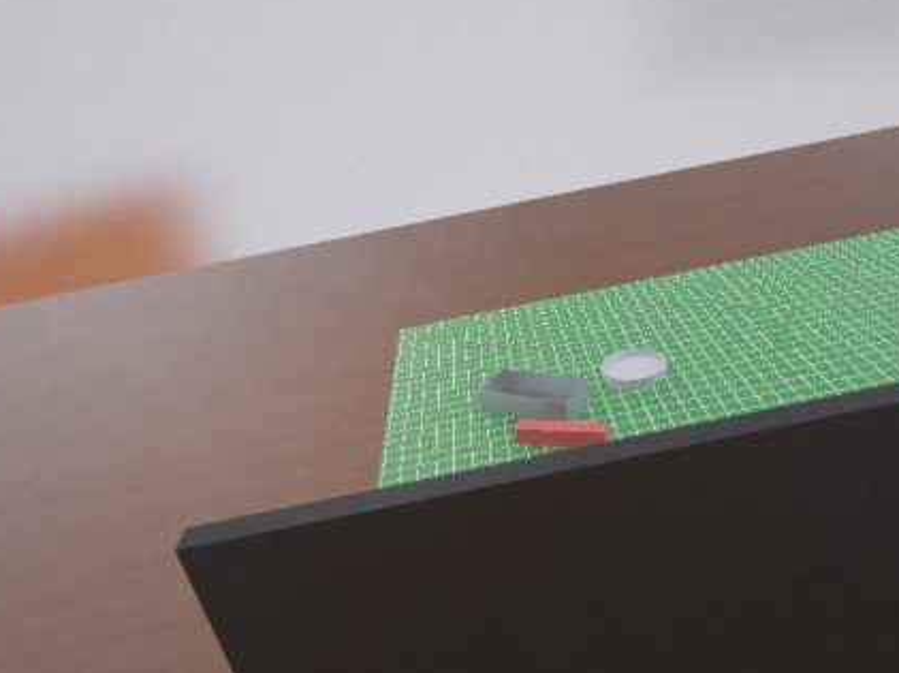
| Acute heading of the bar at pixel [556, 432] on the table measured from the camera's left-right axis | 24 degrees |
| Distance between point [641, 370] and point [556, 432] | 0.198 m |
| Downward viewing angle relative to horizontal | 24 degrees |
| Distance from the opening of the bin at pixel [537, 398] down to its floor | 0.030 m |
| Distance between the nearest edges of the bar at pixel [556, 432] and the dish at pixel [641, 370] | 0.117 m |
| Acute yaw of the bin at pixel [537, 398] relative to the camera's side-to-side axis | 35 degrees |
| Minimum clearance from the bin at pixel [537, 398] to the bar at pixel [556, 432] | 0.026 m |
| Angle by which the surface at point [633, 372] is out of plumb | 85 degrees |
